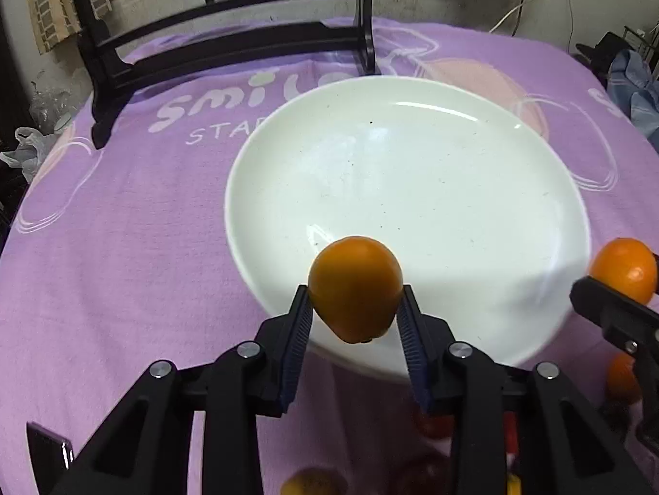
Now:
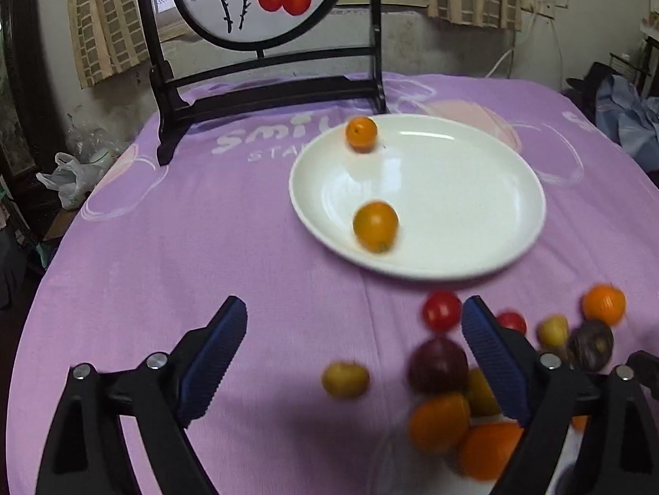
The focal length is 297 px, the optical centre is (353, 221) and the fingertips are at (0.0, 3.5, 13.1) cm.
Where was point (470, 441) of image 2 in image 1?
out of view
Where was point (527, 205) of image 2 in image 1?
[566, 230]
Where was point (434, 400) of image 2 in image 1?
out of view
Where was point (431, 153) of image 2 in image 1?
[436, 135]
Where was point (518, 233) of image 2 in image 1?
[556, 273]
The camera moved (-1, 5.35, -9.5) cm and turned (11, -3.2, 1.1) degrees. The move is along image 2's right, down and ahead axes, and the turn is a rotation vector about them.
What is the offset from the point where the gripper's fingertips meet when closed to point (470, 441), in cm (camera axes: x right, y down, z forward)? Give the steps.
Same point in image 1: out of view, so can't triangulate
Depth by eye ≈ 11.9 cm
Right of the camera ≈ 6.4 cm
Down from the camera ≈ 12.0 cm
Offset = (right, down, depth) - fingertips = (6.4, 12.0, 11.9) - (0.0, 3.5, 13.1) = (6.4, 8.5, -1.2) cm
Is that point where the fingertips would close? no
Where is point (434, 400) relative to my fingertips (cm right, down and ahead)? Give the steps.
Same point in image 1: out of view, so can't triangulate
Depth by eye ≈ 14.2 cm
Right of the camera ≈ 4.6 cm
Down from the camera ≈ 10.1 cm
Offset = (right, down, depth) - fingertips = (4.6, 10.1, 14.2) - (0.0, 3.5, 13.1) = (4.6, 6.6, 1.1) cm
Is that point where the fingertips would close? no
